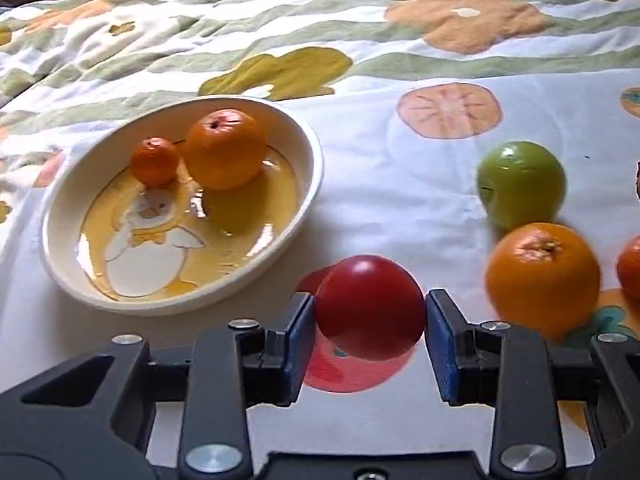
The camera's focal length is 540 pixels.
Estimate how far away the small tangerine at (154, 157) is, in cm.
38.4
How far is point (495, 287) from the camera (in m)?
0.255
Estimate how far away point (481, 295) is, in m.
0.288
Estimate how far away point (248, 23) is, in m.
0.997
